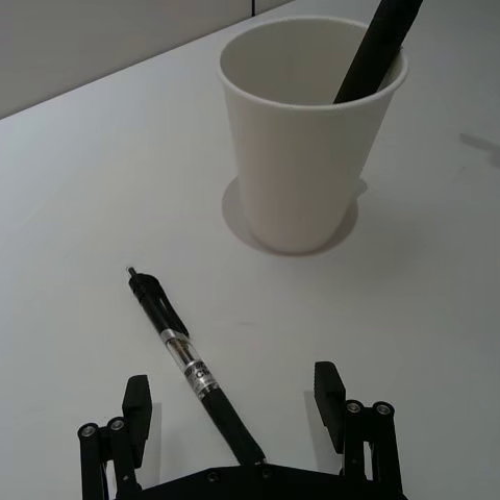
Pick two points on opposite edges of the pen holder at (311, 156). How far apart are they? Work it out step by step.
Real size ~ 8.0 cm
Edges: (225, 98), (367, 157)
Size in the image = sqrt((367 - 225)**2 + (157 - 98)**2) = 154 px
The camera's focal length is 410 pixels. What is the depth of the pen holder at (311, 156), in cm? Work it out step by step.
Distance from the camera = focal length * real size / size in the image = 410 * 8.0 / 154 = 21.3 cm
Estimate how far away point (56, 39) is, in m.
0.376
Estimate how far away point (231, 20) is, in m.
0.479
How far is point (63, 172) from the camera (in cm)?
33.2
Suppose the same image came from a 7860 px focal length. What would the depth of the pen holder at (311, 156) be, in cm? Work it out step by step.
Distance from the camera = focal length * real size / size in the image = 7860 * 8.0 / 154 = 408.3 cm
